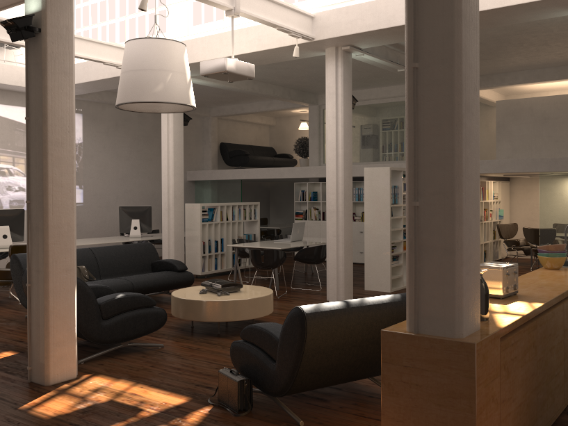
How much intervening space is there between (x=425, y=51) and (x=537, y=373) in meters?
2.89

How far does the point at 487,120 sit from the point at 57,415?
700 inches

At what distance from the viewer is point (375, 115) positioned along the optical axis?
1880cm

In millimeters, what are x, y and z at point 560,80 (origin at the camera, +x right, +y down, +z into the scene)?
(7093, -3394, 15652)

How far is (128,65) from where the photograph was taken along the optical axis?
10.3 m

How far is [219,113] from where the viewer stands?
2243cm

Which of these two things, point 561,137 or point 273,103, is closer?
point 561,137

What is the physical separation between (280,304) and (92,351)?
14.2 ft

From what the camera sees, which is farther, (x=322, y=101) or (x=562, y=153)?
(x=322, y=101)

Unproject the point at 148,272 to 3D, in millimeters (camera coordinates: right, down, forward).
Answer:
(-2772, 1221, 12699)

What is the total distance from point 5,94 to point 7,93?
0.05 meters

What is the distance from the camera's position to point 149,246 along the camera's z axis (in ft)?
42.8

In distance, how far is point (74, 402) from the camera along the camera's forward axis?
645cm

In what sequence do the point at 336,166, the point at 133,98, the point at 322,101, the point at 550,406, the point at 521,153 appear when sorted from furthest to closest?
the point at 322,101
the point at 521,153
the point at 336,166
the point at 133,98
the point at 550,406

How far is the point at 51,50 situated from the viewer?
6921 mm

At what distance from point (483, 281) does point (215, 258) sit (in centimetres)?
1188

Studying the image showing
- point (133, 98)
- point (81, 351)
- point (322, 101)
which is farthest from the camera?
point (322, 101)

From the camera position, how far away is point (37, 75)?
22.7 ft

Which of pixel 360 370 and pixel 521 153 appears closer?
pixel 360 370

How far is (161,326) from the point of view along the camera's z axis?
337 inches

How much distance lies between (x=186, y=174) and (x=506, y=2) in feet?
48.5

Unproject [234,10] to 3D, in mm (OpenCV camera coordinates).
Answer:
(-772, -3178, 9591)

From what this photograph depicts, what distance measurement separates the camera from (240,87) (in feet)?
55.0
